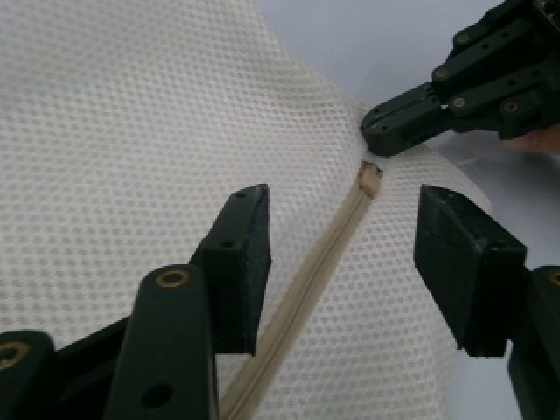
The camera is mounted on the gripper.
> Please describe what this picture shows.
The picture shows a white mesh fabric item with a beige zipper lying on a pale surface, with the black jaws of one gripper in the foreground and another black gripper holding the fabric near the end of the zipper.
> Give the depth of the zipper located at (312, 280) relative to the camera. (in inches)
6.3
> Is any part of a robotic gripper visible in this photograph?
Yes, it is.
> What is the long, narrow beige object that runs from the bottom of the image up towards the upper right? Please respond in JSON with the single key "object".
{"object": "zipper"}
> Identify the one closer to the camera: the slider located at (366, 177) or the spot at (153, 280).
spot at (153, 280)
